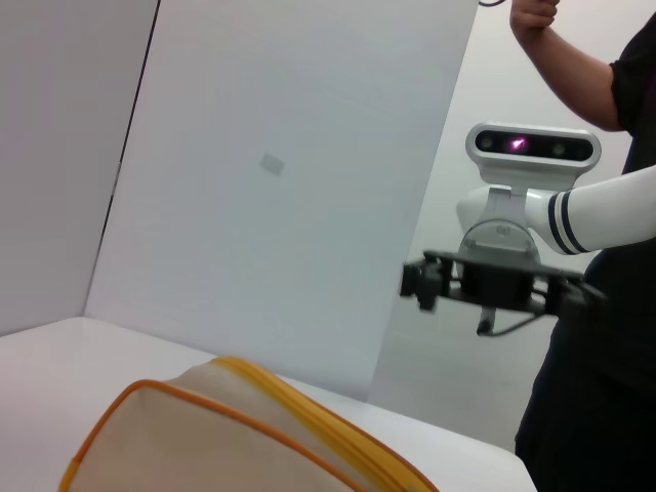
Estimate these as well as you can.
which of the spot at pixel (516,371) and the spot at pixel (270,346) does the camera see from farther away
the spot at pixel (516,371)

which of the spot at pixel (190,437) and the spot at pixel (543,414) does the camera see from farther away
the spot at pixel (543,414)

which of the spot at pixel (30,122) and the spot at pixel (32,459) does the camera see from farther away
the spot at pixel (30,122)

